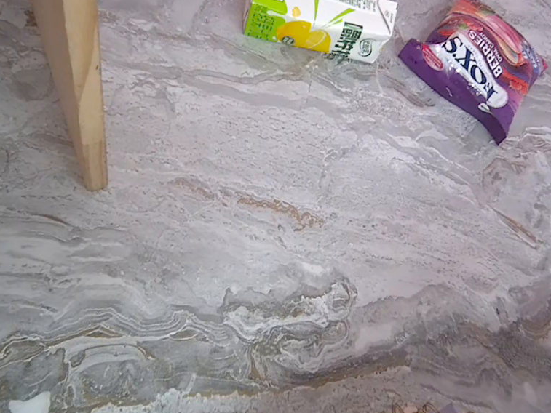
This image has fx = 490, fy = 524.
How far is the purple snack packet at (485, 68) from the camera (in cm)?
49.0
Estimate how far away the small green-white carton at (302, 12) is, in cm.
44.6
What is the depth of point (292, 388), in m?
0.331
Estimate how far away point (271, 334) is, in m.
0.343
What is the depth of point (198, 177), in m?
0.379
